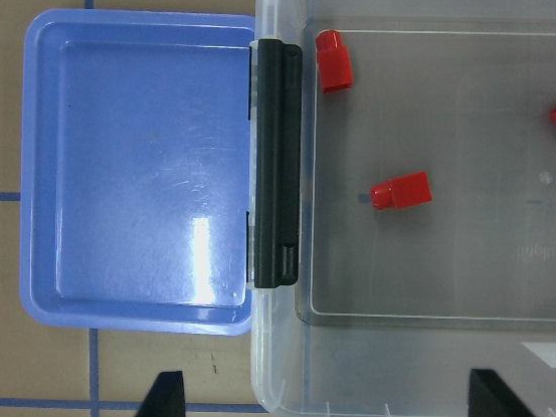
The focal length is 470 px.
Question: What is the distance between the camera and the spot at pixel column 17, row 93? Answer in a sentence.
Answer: Looking through the camera, the spot at pixel column 17, row 93 is about 0.527 meters away.

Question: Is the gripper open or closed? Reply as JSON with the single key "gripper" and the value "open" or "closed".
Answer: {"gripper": "open"}

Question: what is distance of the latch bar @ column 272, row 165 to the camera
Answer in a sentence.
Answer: The latch bar @ column 272, row 165 has a depth from the camera of 0.337 meters.

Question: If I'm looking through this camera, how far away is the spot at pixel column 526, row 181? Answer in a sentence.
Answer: The image puts the spot at pixel column 526, row 181 at a depth of 0.492 meters.

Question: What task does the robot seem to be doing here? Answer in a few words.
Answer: Probably moving red blocks between the bin and the tray.

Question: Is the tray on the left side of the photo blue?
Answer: Yes, it's blue.

